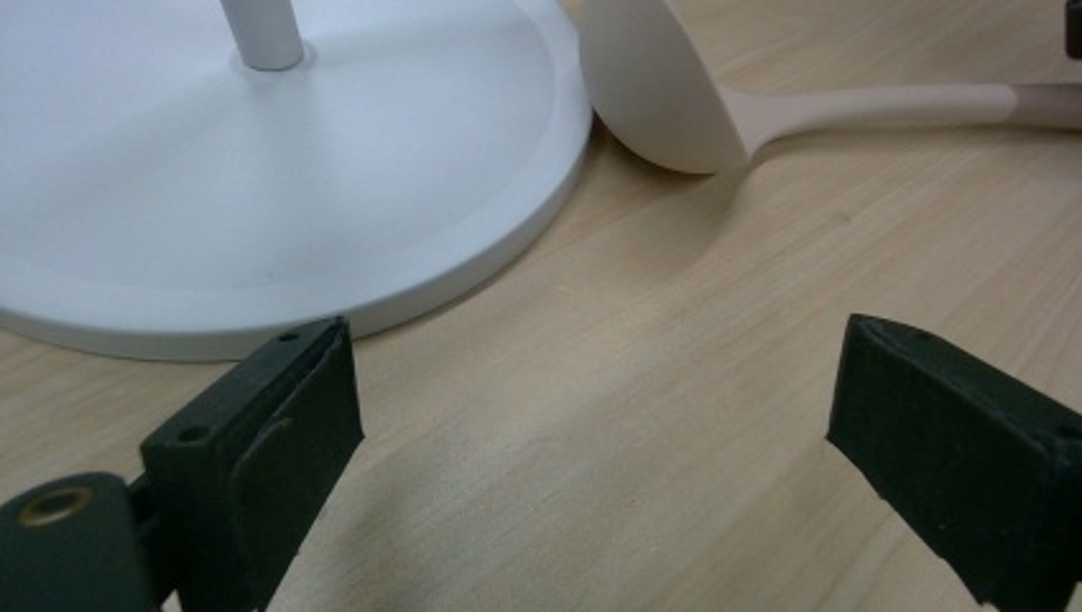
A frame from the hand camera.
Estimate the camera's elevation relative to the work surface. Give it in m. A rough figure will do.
It's 0.12 m up.
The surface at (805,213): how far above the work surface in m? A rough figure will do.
It's 0.00 m up.
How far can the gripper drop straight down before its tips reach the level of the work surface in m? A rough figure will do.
The drop is 0.03 m.
